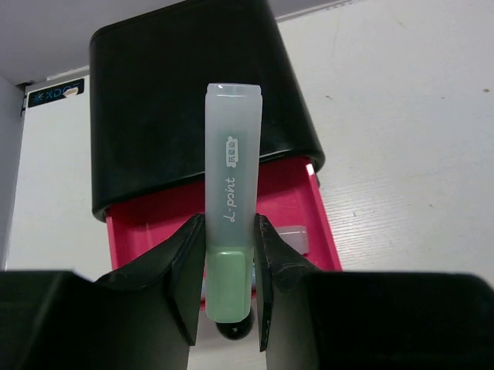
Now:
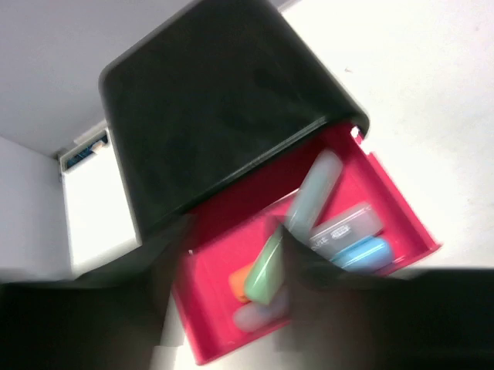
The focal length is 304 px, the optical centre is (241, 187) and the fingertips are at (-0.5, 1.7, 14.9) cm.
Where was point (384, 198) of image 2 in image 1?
[316, 226]
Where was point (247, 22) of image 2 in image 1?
[249, 35]
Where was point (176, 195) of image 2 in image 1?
[140, 176]
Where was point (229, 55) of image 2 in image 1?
[223, 61]
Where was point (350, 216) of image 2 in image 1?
[285, 233]
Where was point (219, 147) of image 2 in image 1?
[191, 145]
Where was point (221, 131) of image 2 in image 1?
[197, 131]
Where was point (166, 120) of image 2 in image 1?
[147, 102]
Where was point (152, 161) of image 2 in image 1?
[125, 138]
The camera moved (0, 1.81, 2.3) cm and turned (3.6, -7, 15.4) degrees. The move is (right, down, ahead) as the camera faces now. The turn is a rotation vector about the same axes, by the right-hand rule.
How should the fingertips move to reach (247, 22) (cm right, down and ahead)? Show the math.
Match in image 1: (249, 35)
Lens distortion: small
With the camera's turn undone = (249, 35) rotated by (-3.6, 7, -15.4) degrees = (248, 56)
Disparity in y = 56 − 22 = 34 px
Pixels from centre = 56 − 187 = -131 px
Depth = (focal length × move down − pixels from centre × move ahead) ÷ disparity = (304 × 1.81 − (-131) × 2.3) ÷ 34 = (550.24 − (-301.3)) ÷ 34 = 851.54 ÷ 34 = 25.0 cm
Right of the camera = (x − centre x) × depth ÷ focal length = (247 − 241) × 25.0 ÷ 304 = 0.5 cm
Down from the camera = (y − centre y) × depth ÷ focal length = (22 − 187) × 25.0 ÷ 304 = -13.6 cm
Offset = (right, down, depth) − fingertips = (0.5, -13.6, 25.0) − (-0.5, 1.7, 14.9) = (1.0, -15.3, 10.1) cm
Would the fingertips close on that exact spot? no
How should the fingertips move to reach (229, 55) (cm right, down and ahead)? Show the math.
Match in image 1: (223, 61)
Lens distortion: small
With the camera's turn undone = (223, 61) rotated by (-3.6, 7, -15.4) degrees = (230, 87)
Disparity in y = 87 − 55 = 32 px
Pixels from centre = 87 − 187 = -100 px
Depth = (focal length × move down − pixels from centre × move ahead) ÷ disparity = (304 × 1.81 − (-100) × 2.3) ÷ 32 = (550.24 − (-230)) ÷ 32 = 780.24 ÷ 32 = 24.4 cm
Right of the camera = (x − centre x) × depth ÷ focal length = (229 − 241) × 24.4 ÷ 304 = -1.0 cm
Down from the camera = (y − centre y) × depth ÷ focal length = (55 − 187) × 24.4 ÷ 304 = -10.6 cm
Offset = (right, down, depth) − fingertips = (-1.0, -10.6, 24.4) − (-0.5, 1.7, 14.9) = (-0.5, -12.3, 9.5) cm
Would the fingertips close on that exact spot? no
